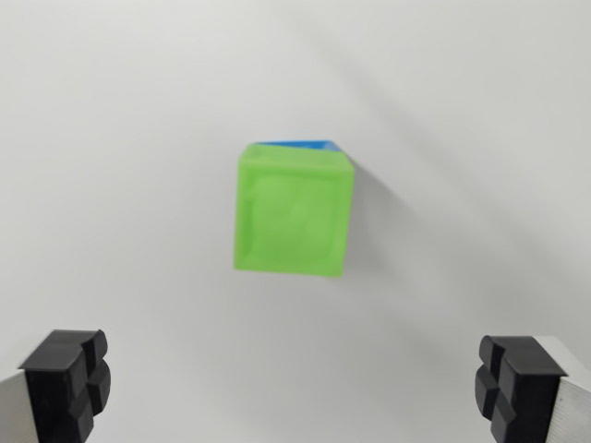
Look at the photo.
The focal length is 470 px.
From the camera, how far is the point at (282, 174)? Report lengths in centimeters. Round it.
21 centimeters.
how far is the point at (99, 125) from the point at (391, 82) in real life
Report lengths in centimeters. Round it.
19 centimeters.
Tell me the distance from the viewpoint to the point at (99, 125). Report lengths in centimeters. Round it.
31 centimeters.
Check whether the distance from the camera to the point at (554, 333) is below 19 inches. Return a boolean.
True
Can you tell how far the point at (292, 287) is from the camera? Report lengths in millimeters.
340 millimeters.
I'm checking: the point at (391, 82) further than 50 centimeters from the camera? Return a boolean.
False
